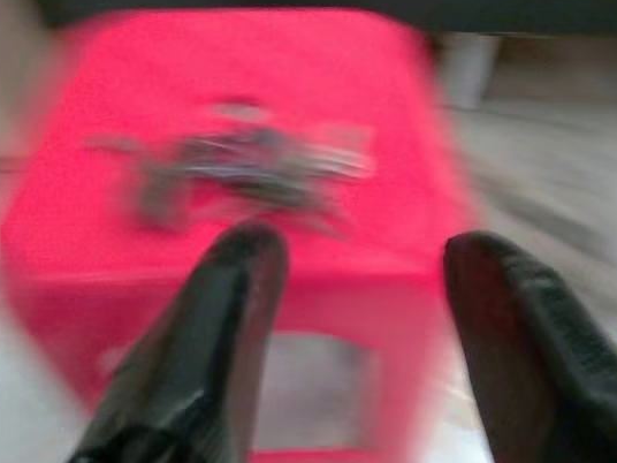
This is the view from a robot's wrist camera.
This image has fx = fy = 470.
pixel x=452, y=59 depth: 924 mm
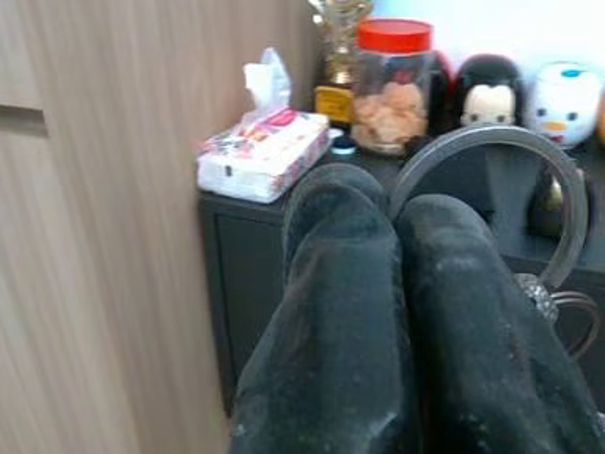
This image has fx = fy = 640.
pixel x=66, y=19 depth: 543 mm
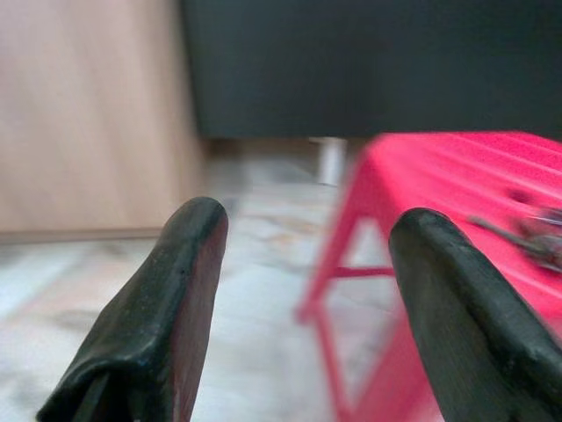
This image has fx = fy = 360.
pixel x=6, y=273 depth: 800 mm
